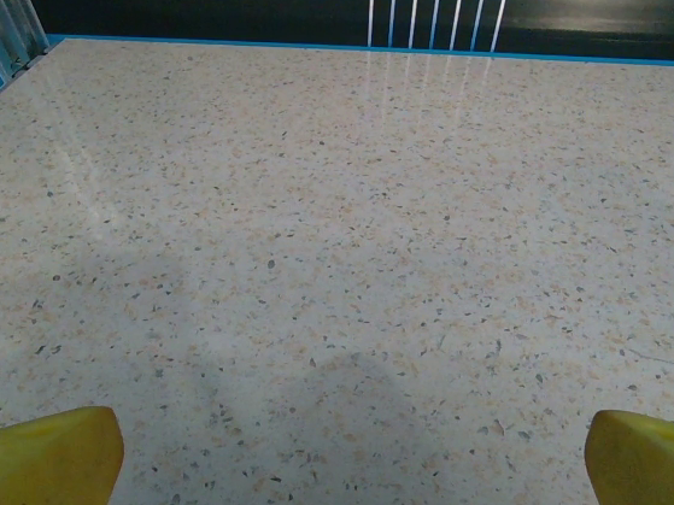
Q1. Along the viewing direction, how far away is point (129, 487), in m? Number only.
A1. 0.153

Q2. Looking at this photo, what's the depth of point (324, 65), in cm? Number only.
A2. 37.3

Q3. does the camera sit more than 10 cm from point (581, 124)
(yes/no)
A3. yes

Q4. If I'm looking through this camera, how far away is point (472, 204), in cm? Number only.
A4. 25.6

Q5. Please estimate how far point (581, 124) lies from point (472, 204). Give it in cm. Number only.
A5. 12.5

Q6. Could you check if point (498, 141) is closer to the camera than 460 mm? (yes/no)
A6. yes

